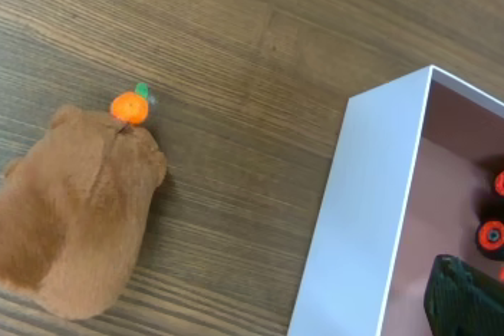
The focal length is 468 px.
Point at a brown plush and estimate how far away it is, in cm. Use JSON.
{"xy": [69, 214], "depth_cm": 22.1}
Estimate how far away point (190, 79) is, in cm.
34.4
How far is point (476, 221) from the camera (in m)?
0.397
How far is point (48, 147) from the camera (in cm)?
24.1
